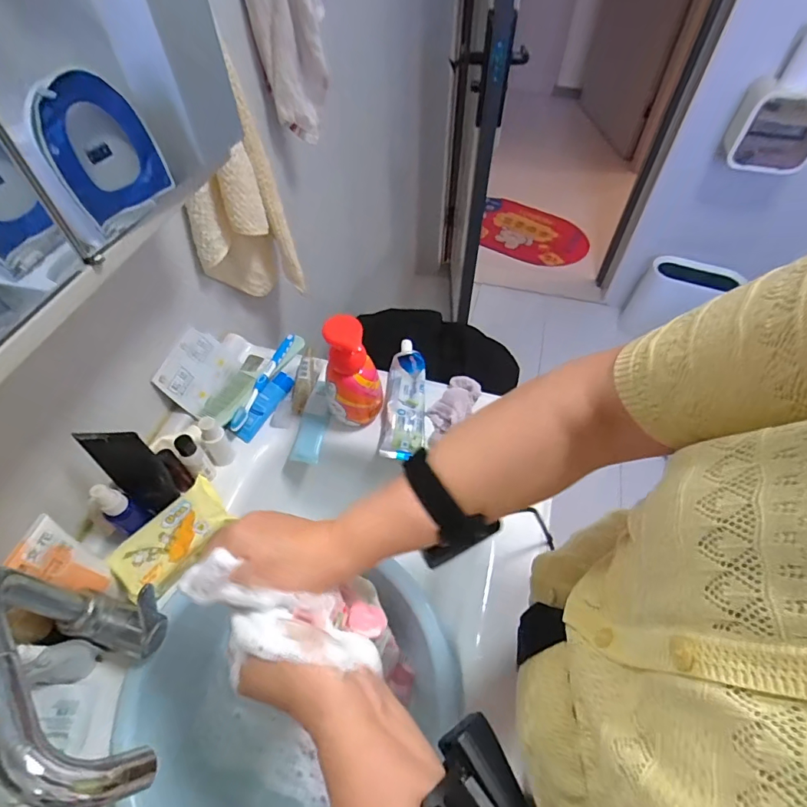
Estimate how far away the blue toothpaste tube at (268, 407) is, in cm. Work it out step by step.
Edges: (288, 374), (238, 437)
Physical size across the view ≈ 10.9 cm
Size in pixels = √((288 − 238)² + (437 − 374)²) = 80 px
Focal length ≈ 460 px
Distance from the camera = focal length × physical size ÷ size in pixels = 460 × 10.9 ÷ 80 = 62.7 cm
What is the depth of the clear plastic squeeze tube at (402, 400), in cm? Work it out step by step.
Edges: (410, 340), (396, 460)
Physical size across the view ≈ 16.8 cm
Size in pixels = √((410 − 396)² + (460 − 340)²) = 121 px
Distance from the camera = focal length × physical size ÷ size in pixels = 460 × 16.8 ÷ 121 = 63.9 cm
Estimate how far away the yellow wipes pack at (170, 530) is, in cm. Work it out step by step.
Edges: (121, 585), (221, 499)
Physical size across the view ≈ 14.6 cm
Size in pixels = √((221 − 121)² + (585 − 499)²) = 132 px
Distance from the camera = focal length × physical size ÷ size in pixels = 460 × 14.6 ÷ 132 = 50.9 cm
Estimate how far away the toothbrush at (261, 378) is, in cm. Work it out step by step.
Edges: (294, 335), (230, 431)
Physical size across the view ≈ 16.3 cm
Size in pixels = √((294 − 230)² + (431 − 335)²) = 115 px
Distance from the camera = focal length × physical size ÷ size in pixels = 460 × 16.3 ÷ 115 = 65.2 cm
